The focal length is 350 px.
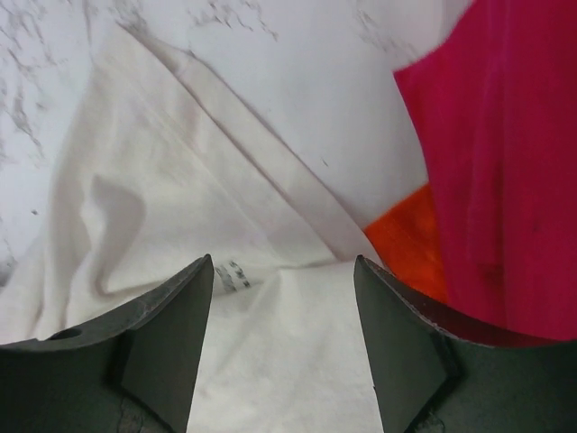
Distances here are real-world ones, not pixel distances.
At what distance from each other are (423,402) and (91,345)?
68 mm

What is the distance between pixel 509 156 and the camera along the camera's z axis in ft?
0.385

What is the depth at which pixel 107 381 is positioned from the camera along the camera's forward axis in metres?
0.064

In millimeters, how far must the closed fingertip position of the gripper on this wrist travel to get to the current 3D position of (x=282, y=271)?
55

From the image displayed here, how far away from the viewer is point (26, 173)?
0.261 m

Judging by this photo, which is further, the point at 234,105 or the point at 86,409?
the point at 234,105

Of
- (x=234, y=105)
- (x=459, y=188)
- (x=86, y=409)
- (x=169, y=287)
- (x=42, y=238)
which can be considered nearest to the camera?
(x=86, y=409)

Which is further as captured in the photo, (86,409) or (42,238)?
(42,238)

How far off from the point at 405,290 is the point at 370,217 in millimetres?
94

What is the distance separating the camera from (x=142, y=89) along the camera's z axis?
0.711 ft

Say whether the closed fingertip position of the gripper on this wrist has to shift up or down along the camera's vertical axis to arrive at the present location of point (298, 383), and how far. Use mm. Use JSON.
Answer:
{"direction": "down", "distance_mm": 82}

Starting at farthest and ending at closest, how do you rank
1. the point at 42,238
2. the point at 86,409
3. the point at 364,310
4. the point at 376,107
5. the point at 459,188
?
the point at 42,238 > the point at 376,107 > the point at 459,188 > the point at 364,310 > the point at 86,409

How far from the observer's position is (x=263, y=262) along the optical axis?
20.6 centimetres

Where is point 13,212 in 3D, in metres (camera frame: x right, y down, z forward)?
(-0.211, -0.004, 0.269)

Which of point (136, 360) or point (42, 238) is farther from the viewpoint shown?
point (42, 238)

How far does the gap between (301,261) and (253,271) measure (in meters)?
0.031

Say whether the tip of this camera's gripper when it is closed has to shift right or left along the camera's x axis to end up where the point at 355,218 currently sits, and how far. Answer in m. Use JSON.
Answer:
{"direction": "right", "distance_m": 0.040}

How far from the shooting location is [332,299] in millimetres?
205

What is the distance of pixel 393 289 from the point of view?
105 millimetres

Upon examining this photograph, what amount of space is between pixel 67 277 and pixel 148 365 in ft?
0.684

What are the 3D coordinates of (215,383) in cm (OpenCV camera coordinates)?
(-4.5, 10.5, 22.1)

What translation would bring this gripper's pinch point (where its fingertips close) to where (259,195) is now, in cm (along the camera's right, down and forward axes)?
(-1.4, -3.4, 5.6)

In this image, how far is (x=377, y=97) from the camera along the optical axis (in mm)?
188

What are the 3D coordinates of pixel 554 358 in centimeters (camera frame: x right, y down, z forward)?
(3.3, 1.7, 4.3)

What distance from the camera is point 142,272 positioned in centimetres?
23.1

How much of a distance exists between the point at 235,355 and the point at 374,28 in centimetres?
20.5

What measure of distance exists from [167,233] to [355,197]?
120mm
